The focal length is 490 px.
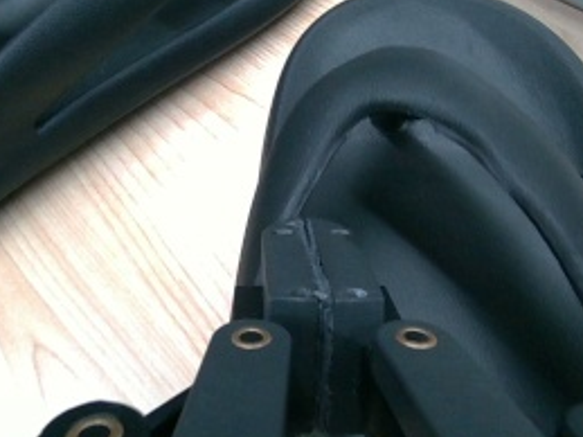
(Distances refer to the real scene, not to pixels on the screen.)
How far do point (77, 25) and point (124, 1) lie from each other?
0.062 feet

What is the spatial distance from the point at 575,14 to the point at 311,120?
129mm

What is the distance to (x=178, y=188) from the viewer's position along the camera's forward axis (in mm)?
192

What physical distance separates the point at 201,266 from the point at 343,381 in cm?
10.2

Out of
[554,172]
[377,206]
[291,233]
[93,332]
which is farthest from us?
[93,332]

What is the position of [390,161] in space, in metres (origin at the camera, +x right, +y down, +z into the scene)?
(0.029, -0.017, 0.149)

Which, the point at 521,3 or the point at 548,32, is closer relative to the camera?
the point at 548,32

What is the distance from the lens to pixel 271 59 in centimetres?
21.3

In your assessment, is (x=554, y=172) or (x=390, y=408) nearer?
(x=390, y=408)

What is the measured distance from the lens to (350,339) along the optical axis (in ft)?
0.27

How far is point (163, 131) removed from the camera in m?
0.20

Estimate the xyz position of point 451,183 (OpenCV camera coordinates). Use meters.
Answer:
(0.044, -0.010, 0.138)

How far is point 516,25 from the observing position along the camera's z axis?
169 millimetres

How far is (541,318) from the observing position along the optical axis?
0.12 metres

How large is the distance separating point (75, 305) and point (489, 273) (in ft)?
0.47

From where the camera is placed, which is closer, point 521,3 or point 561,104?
point 561,104

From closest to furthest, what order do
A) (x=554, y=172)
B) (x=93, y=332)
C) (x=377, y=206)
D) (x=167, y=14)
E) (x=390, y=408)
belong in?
(x=390, y=408) → (x=554, y=172) → (x=377, y=206) → (x=93, y=332) → (x=167, y=14)

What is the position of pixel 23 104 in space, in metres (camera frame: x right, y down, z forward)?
(-0.097, -0.041, 0.172)

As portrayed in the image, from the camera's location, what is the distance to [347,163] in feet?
0.50

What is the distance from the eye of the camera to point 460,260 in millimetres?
136

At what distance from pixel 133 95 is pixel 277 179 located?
91 mm

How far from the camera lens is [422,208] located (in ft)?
0.47

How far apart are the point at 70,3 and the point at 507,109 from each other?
142 mm
